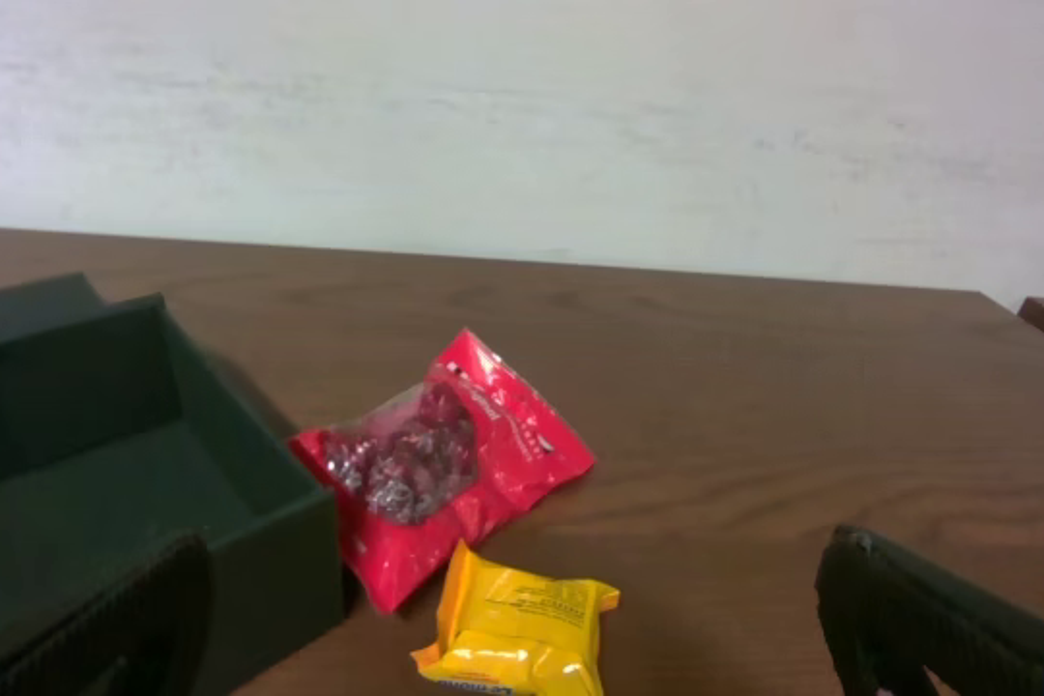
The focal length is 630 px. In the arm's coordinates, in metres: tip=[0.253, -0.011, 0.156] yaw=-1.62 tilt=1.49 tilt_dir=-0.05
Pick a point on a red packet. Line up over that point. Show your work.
Red packet: at (441, 461)
Where the gripper would land: below the image
Error right in the image ≈ -0.028 m
Error up in the image ≈ 0.178 m
Image right, in the arm's axes = (cos(yaw), sin(yaw)) = (cos(-1.62), sin(-1.62)) = (-0.049, -0.999)
Image up, in the arm's axes = (-sin(yaw), cos(yaw)) = (0.999, -0.049)
Move = error right × image right + error up × image up = -0.028 × (-0.049, -0.999) + 0.178 × (0.999, -0.049) = (0.179, 0.019) m
Goal = tip + move = (0.253, -0.011) + (0.179, 0.019) = (0.432, 0.008) m
Distance to move = √(0.179² + 0.019²) = 0.180 m
Already lined up (within 0.02 m)? 0.180 ≥ 0.02, so no
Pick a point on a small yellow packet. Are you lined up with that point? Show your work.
Small yellow packet: at (521, 619)
Where the gripper would land: below the image
Error right in the image ≈ 0.012 m
Error up in the image ≈ 0.099 m
Image right, in the arm's axes = (cos(yaw), sin(yaw)) = (cos(-1.62), sin(-1.62)) = (-0.049, -0.999)
Image up, in the arm's axes = (-sin(yaw), cos(yaw)) = (0.999, -0.049)
Move = error right × image right + error up × image up = 0.012 × (-0.049, -0.999) + 0.099 × (0.999, -0.049) = (0.098, -0.017) m
Goal = tip + move = (0.253, -0.011) + (0.098, -0.017) = (0.351, -0.028) m
Distance to move = √(0.098² + (-0.017)²) = 0.099 m
Lined up (within 0.02 m)? 0.099 ≥ 0.02, so no
